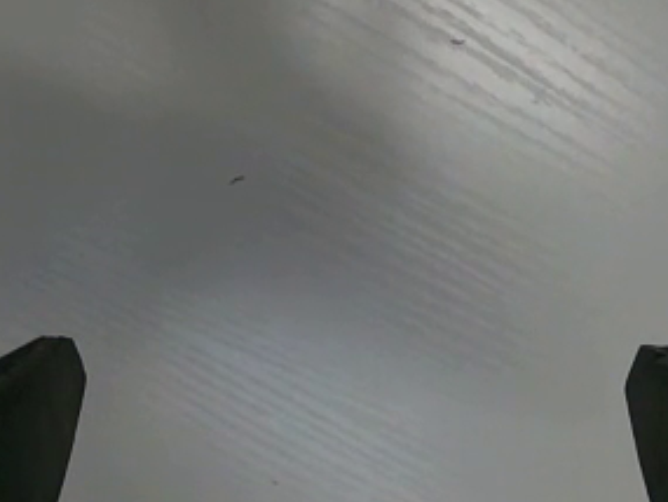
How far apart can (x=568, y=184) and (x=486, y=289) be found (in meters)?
0.04

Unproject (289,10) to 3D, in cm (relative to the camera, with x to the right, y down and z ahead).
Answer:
(-1.1, -6.0, 22.9)

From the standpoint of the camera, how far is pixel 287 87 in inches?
9.27

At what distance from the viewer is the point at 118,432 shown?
10.35 inches

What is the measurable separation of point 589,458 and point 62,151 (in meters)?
0.18

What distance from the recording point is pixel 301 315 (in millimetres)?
256

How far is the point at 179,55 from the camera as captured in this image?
0.757ft

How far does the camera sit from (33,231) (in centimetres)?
24.2

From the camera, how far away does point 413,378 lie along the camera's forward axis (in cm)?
26.4

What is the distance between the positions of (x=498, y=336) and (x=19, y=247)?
0.13 meters

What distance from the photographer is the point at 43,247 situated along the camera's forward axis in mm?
244

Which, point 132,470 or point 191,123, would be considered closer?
point 191,123

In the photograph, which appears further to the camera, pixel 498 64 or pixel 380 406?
pixel 380 406

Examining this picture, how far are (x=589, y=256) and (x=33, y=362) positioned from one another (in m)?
0.17

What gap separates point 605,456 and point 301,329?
0.10 metres

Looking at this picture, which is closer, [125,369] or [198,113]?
[198,113]

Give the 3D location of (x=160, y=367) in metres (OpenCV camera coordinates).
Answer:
(-0.048, 0.032, 0.257)

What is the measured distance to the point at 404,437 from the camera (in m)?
0.27

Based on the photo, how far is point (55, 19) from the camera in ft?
0.74

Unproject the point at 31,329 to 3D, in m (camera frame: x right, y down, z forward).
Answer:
(-0.081, 0.021, 0.251)

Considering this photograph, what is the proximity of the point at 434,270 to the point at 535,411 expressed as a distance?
5.5 cm
